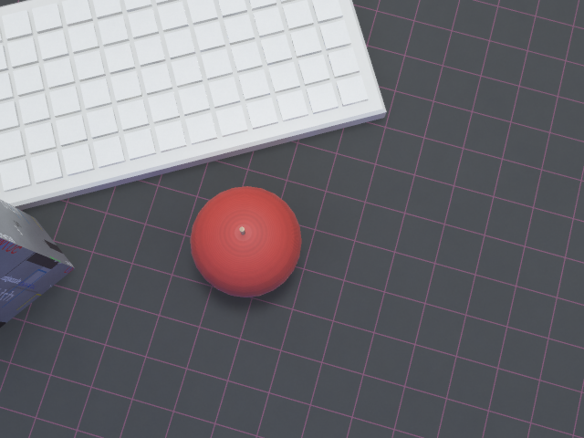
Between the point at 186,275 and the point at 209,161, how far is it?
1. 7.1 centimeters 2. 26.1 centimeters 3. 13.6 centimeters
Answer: 1.
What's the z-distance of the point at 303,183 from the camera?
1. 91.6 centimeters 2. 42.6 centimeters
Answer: 2.
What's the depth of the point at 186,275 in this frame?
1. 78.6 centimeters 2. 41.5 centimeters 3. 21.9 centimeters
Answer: 2.
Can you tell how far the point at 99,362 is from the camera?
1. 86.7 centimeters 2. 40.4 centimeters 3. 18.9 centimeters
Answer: 2.
